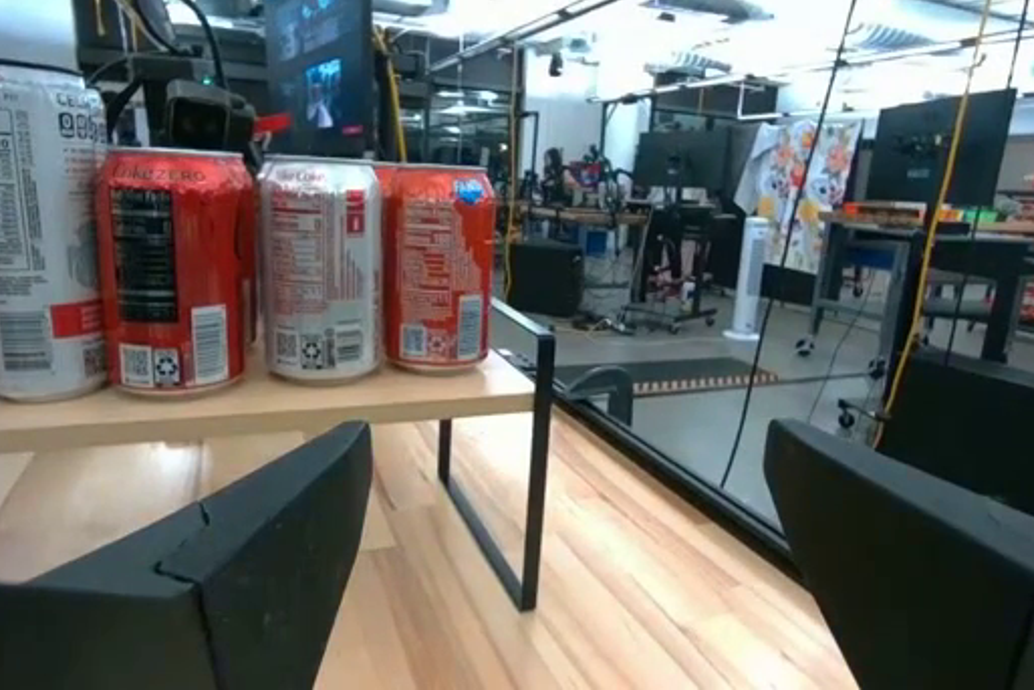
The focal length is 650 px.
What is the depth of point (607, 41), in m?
5.09
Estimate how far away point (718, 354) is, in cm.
429.1
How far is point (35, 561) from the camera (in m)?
0.42
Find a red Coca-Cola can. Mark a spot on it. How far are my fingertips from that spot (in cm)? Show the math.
Where the fingertips would meet: at (576, 441), depth ≈ 10.9 cm
Red Coca-Cola can: at (436, 222), depth ≈ 36.7 cm
Forward = object depth - fingertip depth = 36.7 - 10.9 = 25.8 cm
Right of the fingertips ≈ -5.4 cm
Down from the fingertips ≈ -7.9 cm
Straight-line distance = √(forward² + right² + down²) = √(25.8² + (-5.4)² + (-7.9)²) = 27.5 cm
